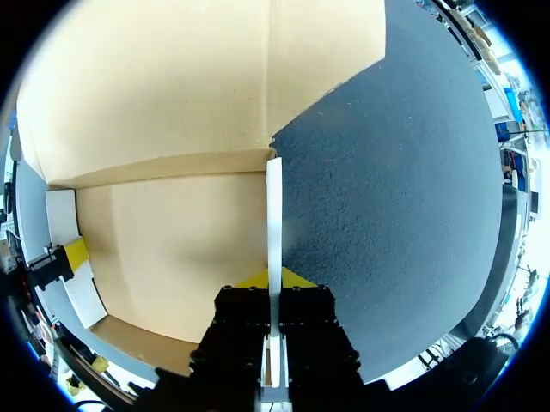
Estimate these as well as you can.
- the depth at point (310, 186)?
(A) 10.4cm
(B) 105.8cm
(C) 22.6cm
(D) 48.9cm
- (A)
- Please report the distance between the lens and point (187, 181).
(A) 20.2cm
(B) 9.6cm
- (B)
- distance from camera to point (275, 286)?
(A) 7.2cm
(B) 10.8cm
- (A)
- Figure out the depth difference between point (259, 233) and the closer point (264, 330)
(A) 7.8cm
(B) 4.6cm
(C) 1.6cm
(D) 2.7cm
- (B)
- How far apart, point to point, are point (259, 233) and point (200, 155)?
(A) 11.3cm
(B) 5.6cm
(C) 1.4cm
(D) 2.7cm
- (B)
